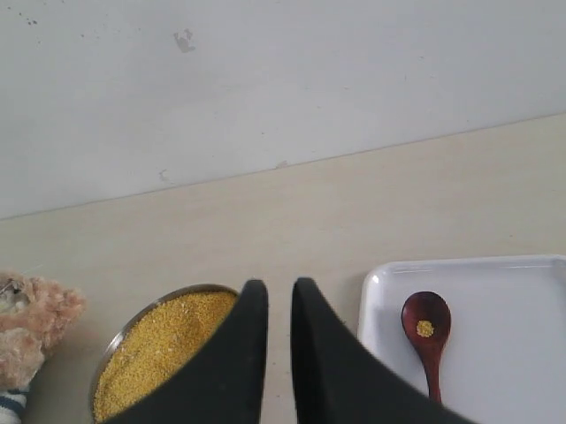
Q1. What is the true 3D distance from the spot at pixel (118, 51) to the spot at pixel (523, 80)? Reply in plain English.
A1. Between the spot at pixel (118, 51) and the spot at pixel (523, 80), the distance is 55.0 centimeters.

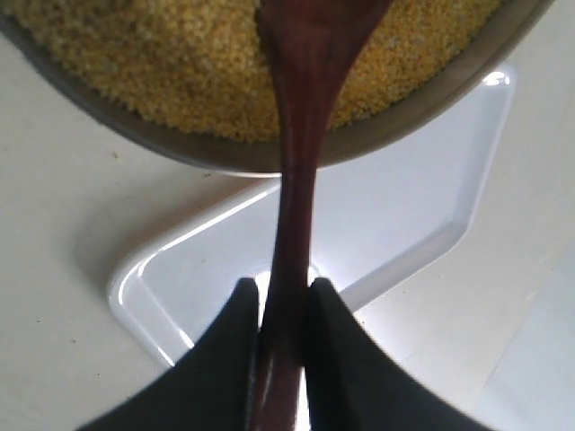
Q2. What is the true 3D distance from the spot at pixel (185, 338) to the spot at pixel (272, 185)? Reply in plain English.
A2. Between the spot at pixel (185, 338) and the spot at pixel (272, 185), the distance is 11.9 centimeters.

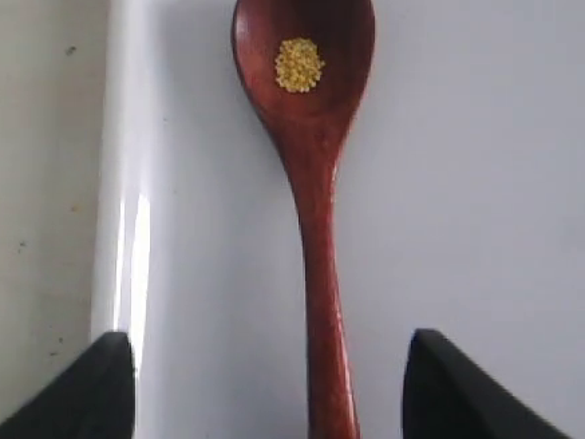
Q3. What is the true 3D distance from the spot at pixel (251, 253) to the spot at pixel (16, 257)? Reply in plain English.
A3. Between the spot at pixel (251, 253) and the spot at pixel (16, 257), the distance is 7.3 centimeters.

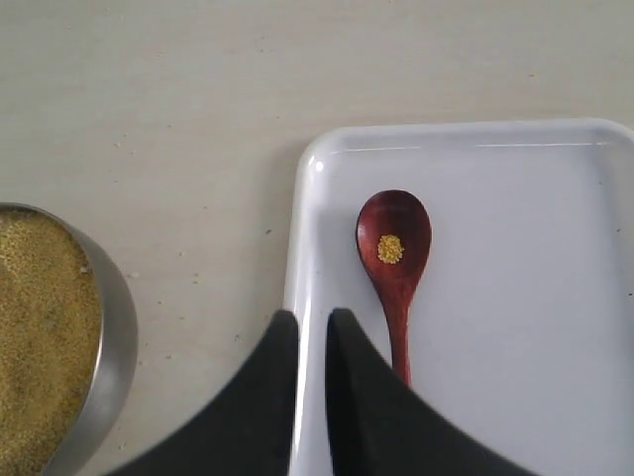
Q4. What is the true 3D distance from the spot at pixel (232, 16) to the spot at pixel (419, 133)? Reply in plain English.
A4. Between the spot at pixel (232, 16) and the spot at pixel (419, 133), the distance is 18.2 centimeters.

